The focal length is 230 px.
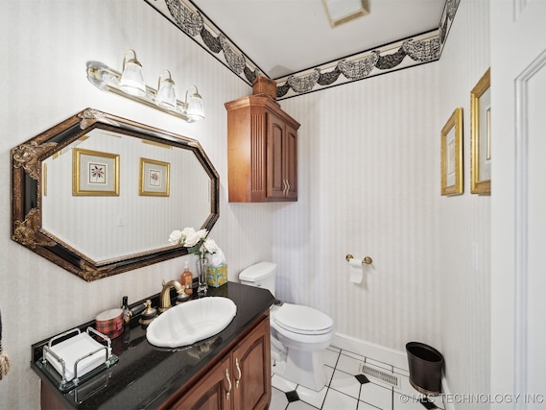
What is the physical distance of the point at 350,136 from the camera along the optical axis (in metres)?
2.16

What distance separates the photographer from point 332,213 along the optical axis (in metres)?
2.25

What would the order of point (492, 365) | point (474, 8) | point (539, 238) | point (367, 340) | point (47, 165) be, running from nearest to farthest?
1. point (539, 238)
2. point (492, 365)
3. point (47, 165)
4. point (474, 8)
5. point (367, 340)

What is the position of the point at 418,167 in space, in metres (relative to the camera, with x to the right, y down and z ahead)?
(1.22, -0.31, 1.92)

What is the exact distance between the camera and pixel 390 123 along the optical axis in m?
2.01

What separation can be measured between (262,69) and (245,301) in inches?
86.5

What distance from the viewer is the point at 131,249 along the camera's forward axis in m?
1.20

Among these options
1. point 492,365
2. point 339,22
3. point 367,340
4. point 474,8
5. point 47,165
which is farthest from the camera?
point 367,340

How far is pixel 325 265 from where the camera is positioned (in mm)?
2283

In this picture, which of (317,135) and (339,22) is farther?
(317,135)

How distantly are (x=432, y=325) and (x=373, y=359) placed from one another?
0.59 metres

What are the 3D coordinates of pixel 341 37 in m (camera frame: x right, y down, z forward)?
(0.57, -1.40, 1.91)

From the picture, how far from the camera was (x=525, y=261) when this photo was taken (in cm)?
54

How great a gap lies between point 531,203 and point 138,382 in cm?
122

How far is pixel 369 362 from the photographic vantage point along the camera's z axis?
2.01 meters

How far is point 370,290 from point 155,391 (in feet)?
6.17

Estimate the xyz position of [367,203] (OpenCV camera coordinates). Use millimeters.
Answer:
(873, -18, 2102)

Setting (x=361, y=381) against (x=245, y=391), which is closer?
(x=245, y=391)

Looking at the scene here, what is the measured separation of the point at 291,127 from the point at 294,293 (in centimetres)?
173

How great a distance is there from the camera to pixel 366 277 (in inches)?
83.1

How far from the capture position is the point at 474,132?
1023 mm

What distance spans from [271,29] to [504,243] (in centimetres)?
201

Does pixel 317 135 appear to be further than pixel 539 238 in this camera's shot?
Yes
